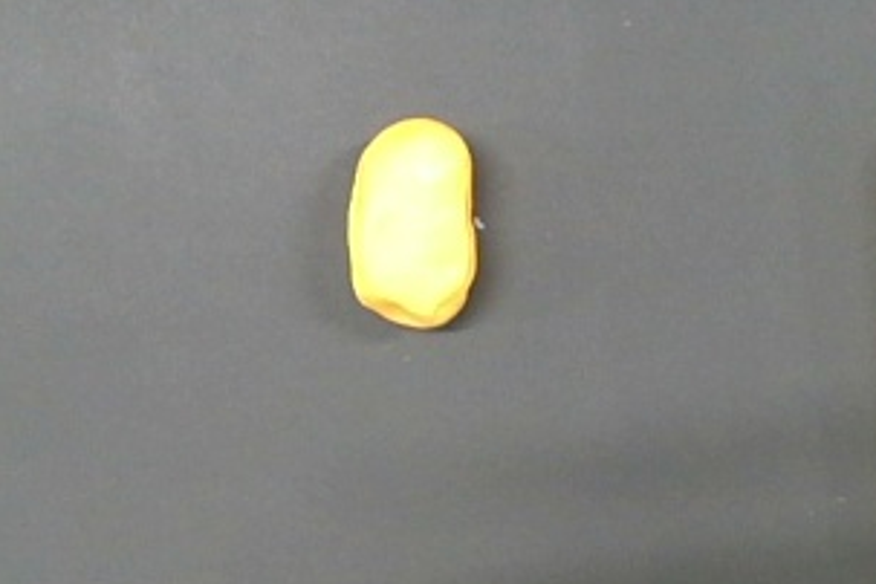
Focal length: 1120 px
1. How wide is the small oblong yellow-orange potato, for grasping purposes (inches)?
I'd estimate 2.2 in.
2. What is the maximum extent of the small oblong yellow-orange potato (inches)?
Estimated 3.6 in.
